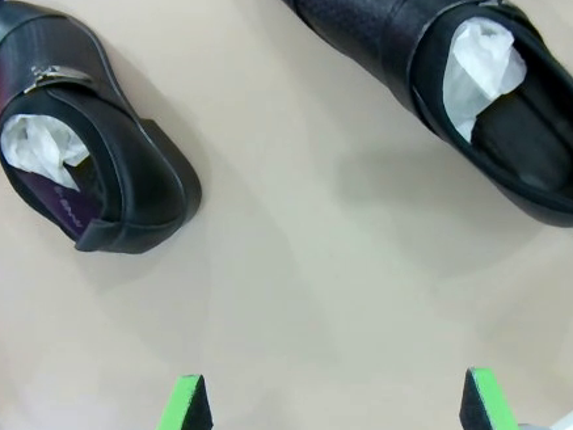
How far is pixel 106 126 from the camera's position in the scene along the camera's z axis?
0.276 m

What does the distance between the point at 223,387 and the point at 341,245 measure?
161 millimetres

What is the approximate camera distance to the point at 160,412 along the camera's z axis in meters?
0.403

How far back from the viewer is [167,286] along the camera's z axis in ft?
1.211

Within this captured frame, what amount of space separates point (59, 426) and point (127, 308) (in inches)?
8.21

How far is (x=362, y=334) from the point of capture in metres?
0.331

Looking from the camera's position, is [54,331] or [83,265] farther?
[54,331]

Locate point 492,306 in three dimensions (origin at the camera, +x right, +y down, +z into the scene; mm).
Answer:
(140, 61, 300)

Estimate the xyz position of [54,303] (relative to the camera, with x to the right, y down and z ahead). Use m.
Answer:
(-0.222, 0.080, 0.412)

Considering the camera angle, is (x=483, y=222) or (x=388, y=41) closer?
(x=388, y=41)

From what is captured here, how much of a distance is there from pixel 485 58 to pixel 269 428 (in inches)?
12.74

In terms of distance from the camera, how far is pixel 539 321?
0.956 ft

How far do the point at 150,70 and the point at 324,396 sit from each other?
280 millimetres

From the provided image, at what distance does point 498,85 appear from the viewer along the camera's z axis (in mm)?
208

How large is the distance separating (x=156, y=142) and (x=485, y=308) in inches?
9.85

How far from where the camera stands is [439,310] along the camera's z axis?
1.019 feet

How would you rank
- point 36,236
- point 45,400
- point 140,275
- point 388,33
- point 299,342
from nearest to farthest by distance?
point 388,33
point 299,342
point 140,275
point 36,236
point 45,400

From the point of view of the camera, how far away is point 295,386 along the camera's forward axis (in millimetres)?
356

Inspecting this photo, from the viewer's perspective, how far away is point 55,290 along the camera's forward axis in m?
0.408

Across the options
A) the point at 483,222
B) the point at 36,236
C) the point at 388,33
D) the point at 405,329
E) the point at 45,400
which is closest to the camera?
the point at 388,33

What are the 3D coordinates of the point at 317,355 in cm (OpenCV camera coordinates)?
(2.3, 10.5, 34.4)

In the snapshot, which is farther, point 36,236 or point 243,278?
point 36,236

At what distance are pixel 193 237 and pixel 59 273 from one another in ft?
0.495
